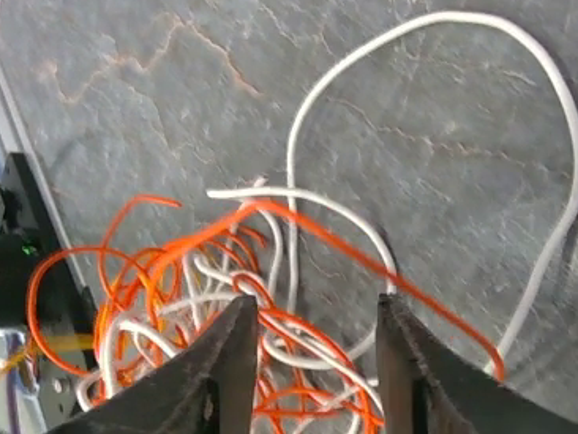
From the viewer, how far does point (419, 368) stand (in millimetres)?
96

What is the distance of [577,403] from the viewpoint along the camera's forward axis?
0.143 metres

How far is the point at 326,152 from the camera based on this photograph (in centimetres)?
21.1

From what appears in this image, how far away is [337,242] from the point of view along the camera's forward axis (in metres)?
0.206

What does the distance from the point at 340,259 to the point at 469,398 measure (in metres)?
0.122

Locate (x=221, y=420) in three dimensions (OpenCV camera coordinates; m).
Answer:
(-0.011, 0.032, 0.098)

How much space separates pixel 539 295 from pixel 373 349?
0.060 metres

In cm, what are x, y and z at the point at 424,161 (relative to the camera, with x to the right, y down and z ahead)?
(4.0, -1.6, 17.9)

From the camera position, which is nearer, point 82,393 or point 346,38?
point 346,38

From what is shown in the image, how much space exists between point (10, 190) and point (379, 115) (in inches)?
13.88

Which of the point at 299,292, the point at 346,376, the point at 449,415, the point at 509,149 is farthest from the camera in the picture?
the point at 299,292

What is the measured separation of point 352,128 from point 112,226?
0.620 feet

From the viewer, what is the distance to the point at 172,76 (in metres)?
0.294

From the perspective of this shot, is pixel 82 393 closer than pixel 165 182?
No

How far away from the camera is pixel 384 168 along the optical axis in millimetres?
191

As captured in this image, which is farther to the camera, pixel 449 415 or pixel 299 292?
pixel 299 292

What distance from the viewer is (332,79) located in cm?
20.9

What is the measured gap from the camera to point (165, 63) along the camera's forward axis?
0.981 ft

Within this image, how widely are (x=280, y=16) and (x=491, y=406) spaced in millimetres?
183

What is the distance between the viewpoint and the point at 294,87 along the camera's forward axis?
22.5cm

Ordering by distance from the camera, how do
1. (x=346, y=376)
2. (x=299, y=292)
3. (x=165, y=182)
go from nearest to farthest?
(x=346, y=376)
(x=299, y=292)
(x=165, y=182)

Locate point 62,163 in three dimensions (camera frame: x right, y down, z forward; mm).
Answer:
(-145, -34, 407)
